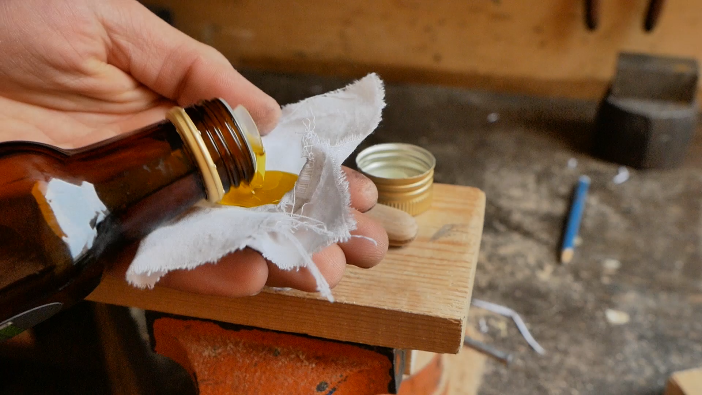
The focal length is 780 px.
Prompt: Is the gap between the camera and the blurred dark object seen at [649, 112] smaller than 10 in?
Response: No

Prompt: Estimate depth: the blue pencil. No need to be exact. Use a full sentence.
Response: Measured from the camera, the blue pencil is 25 in away.

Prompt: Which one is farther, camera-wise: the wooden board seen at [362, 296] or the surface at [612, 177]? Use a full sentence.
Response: Depth comparison of the wooden board seen at [362, 296] and the surface at [612, 177]: the farther is the surface at [612, 177].

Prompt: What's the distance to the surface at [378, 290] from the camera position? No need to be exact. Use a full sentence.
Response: The surface at [378, 290] lies at roughly 12 in from the camera.

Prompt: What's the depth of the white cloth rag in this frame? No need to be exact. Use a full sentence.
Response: Measured from the camera, the white cloth rag is 11 in away.

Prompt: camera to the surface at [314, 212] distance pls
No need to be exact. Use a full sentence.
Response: The surface at [314, 212] appears at a camera distance of 11 in.

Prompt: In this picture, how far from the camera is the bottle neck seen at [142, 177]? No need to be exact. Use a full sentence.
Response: The bottle neck seen at [142, 177] sits 11 in from the camera.

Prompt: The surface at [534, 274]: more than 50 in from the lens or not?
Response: No

